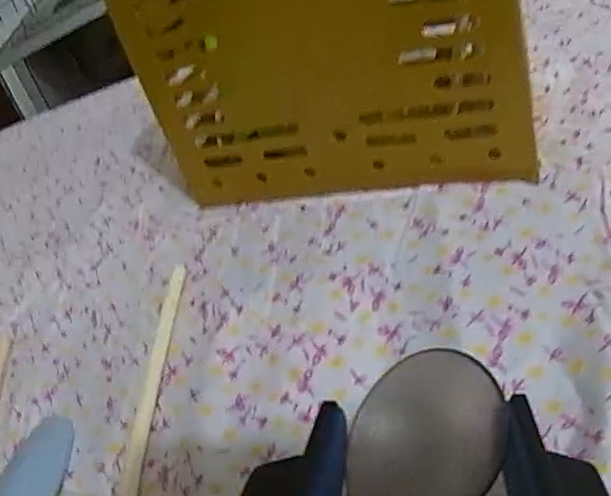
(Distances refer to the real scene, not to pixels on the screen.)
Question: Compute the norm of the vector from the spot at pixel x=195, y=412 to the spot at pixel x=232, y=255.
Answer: 7.1 cm

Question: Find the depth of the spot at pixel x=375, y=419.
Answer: 11.9 cm

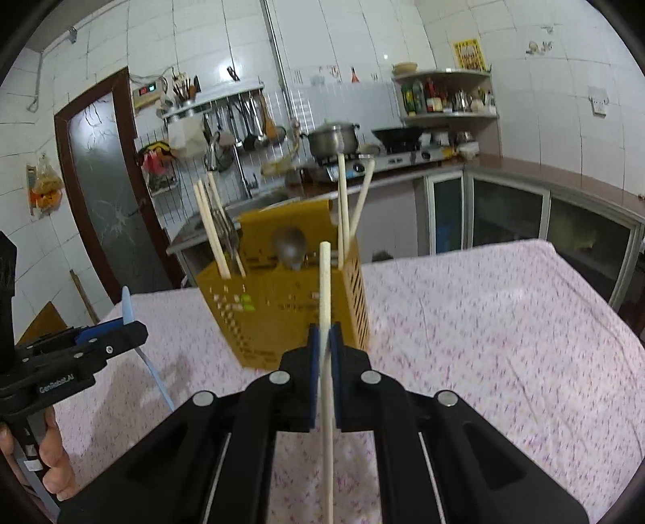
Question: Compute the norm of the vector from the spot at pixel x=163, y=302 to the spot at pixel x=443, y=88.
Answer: 199.5 cm

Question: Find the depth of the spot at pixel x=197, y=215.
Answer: 123.2 cm

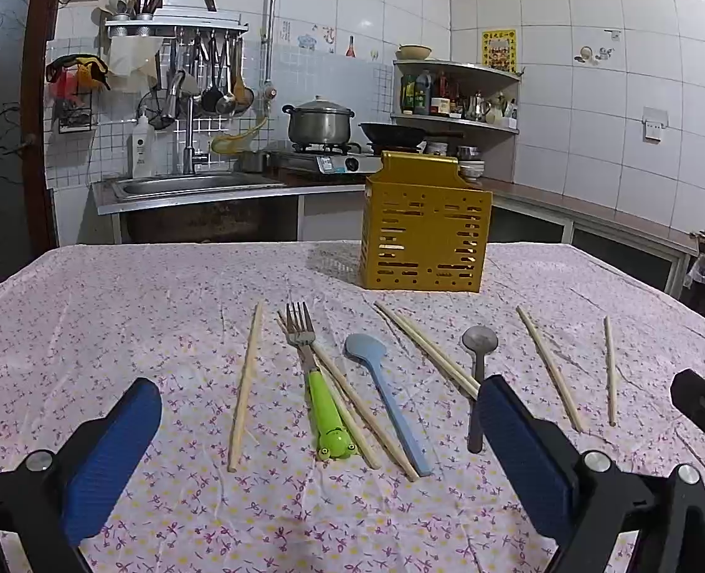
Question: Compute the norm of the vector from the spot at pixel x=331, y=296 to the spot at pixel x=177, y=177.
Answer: 112.1 cm

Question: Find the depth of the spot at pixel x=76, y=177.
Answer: 115.1 cm

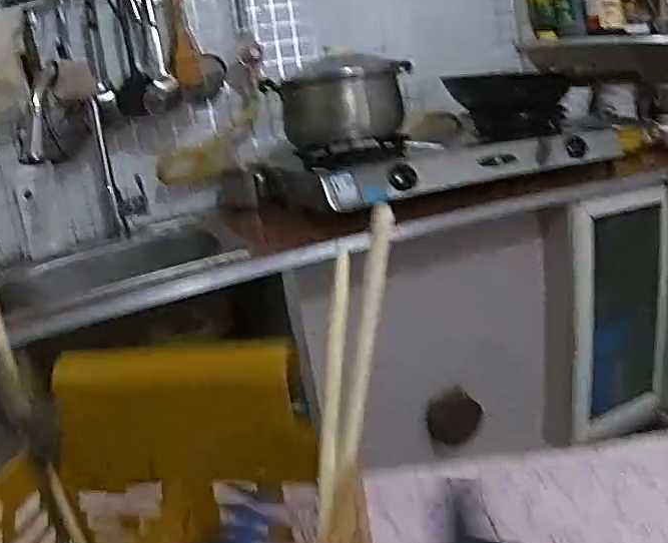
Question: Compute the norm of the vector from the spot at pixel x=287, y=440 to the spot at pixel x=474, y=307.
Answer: 101.3 cm

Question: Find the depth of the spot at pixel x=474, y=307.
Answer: 118.6 cm

